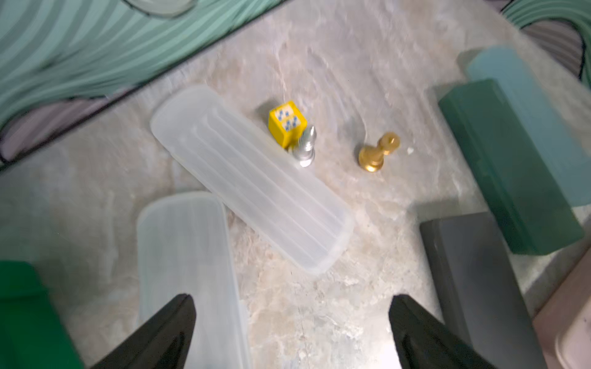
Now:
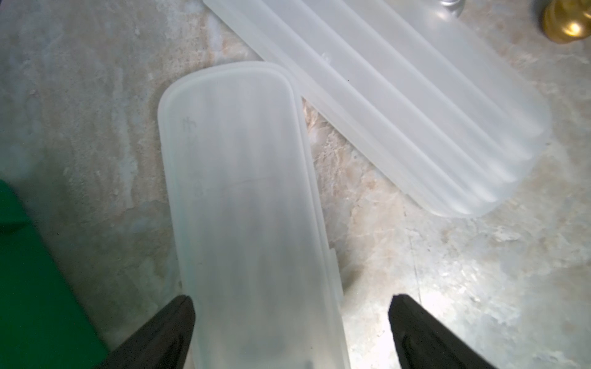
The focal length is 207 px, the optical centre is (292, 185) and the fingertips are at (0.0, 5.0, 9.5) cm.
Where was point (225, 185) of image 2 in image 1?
[176, 263]
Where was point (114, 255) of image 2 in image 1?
[93, 319]
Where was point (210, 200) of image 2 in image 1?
[166, 272]
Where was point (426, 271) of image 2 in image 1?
[305, 309]
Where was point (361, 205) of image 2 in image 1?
[265, 269]
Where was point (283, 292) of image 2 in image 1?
[213, 333]
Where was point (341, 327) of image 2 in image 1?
[250, 354]
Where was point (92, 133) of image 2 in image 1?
[87, 234]
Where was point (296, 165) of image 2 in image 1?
[222, 248]
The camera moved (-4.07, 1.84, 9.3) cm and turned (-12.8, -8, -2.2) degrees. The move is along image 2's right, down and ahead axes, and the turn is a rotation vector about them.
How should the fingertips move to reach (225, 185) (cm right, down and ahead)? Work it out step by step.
Same point in image 1: (176, 263)
Lens distortion: small, but non-square pixels can throw off triangulation
Depth ≈ 11.8 cm
Right of the camera = (x - centre x) · depth / focal length = (225 - 292) · 11.8 / 207 = -3.8 cm
Down from the camera = (y - centre y) · depth / focal length = (185 - 185) · 11.8 / 207 = 0.0 cm
From the fingertips = (right, down, depth) - fingertips = (-3.8, 0.0, 11.8) - (0.0, 5.0, 9.5) = (-3.8, -5.0, 2.3) cm
Would the fingertips close on that exact spot? no
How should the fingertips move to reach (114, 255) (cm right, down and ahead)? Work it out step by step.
Same point in image 1: (93, 319)
Lens distortion: small
Corrected for the turn = (93, 319) rotated by (12.8, 8, 2.2) degrees = (154, 245)
Parallax in x = 154 - 114 = 40 px
Pixels from centre = 154 - 292 = -138 px
Depth = (focal length · move right - pixels from centre · move ahead) / parallax = (207 · (-4.07) - (-138) · 9.3) / 40 = (-842.49 - (-1283.4)) / 40 = 440.91 / 40 = 11.0 cm
Right of the camera ≈ -9.5 cm
Down from the camera ≈ 3.5 cm
From the fingertips = (right, down, depth) - fingertips = (-9.5, 3.5, 11.0) - (0.0, 5.0, 9.5) = (-9.5, -1.5, 1.5) cm
Would the fingertips close on that exact spot? no
